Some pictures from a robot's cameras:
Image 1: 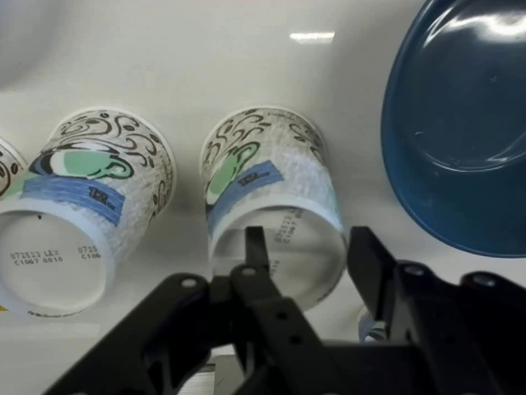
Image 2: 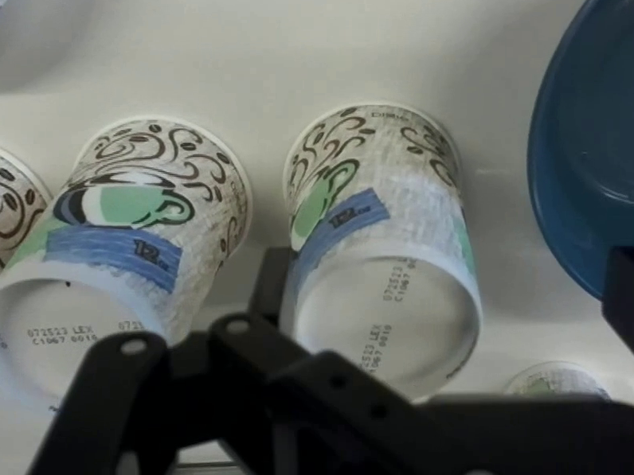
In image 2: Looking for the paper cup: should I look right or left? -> left
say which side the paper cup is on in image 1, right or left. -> left
